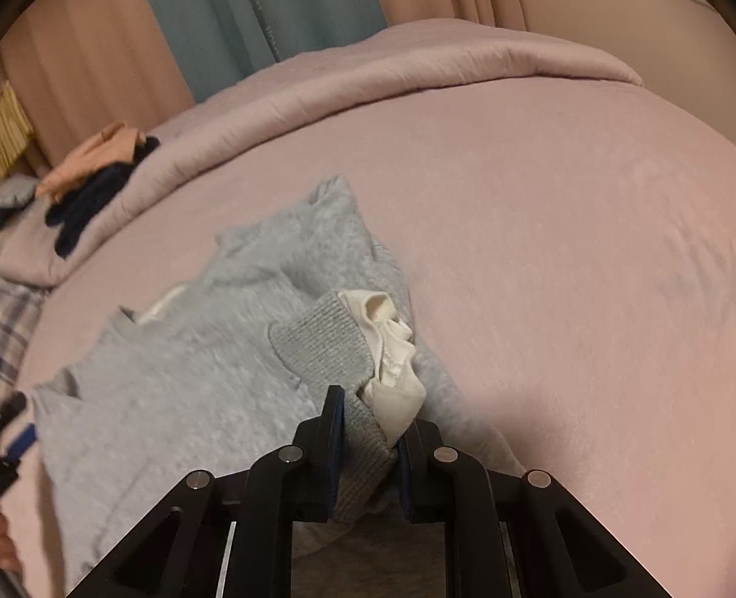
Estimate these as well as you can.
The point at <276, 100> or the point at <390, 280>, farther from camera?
the point at <276, 100>
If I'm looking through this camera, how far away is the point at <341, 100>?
41.7 cm
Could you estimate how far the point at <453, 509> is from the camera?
5.5 cm
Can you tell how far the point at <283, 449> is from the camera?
7.4 cm
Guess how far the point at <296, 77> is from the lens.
60.2 cm
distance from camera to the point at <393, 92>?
42.5 cm
